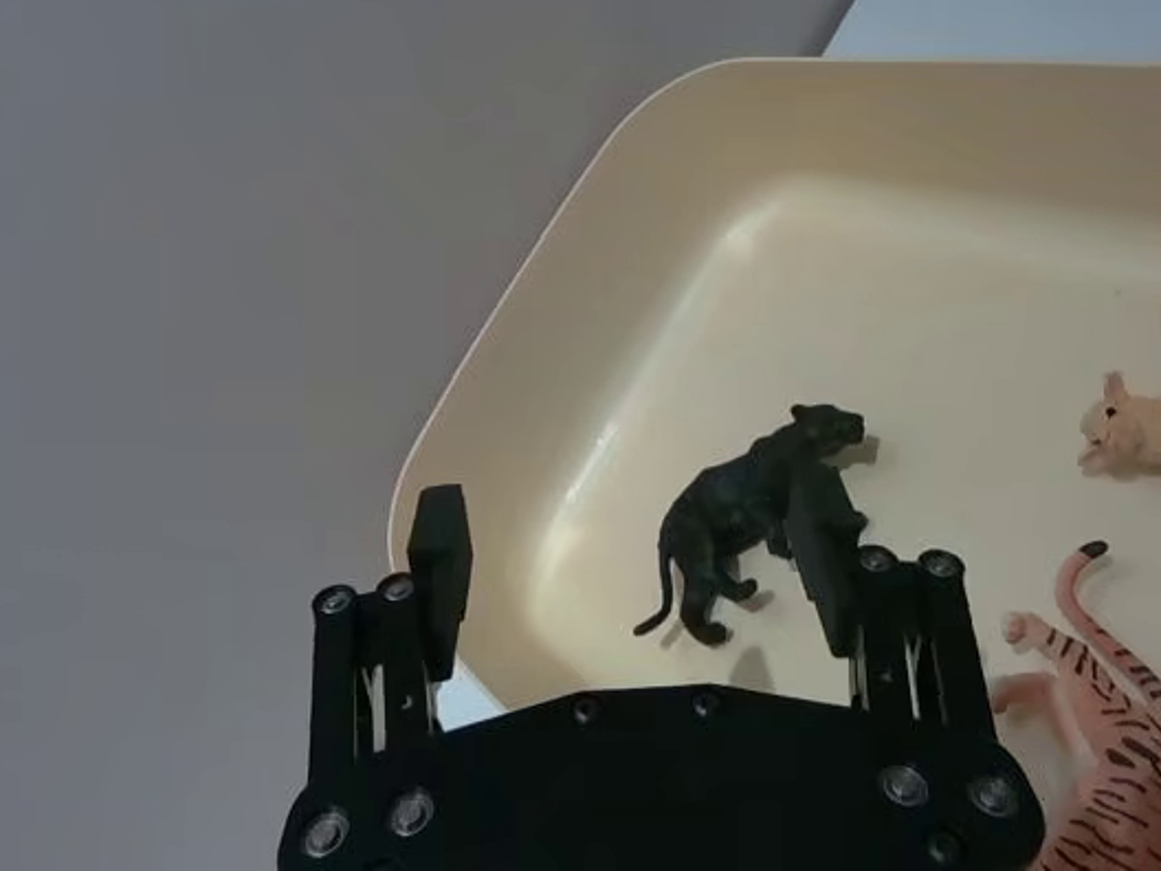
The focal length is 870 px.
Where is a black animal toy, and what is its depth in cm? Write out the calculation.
Position in the image: (728, 509)
Edge pixels: (680, 614), (807, 406)
Size in the image = √((807 - 680)² + (614 - 406)²) = 244 px
True size ≈ 8.9 cm
Depth = focal length · true size / size in the image = 870 · 8.9 / 244 = 31.7 cm
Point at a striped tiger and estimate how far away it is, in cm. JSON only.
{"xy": [1129, 817], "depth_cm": 20.9}
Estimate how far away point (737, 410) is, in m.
0.355
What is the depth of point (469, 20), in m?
0.310
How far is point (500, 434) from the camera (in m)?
0.354
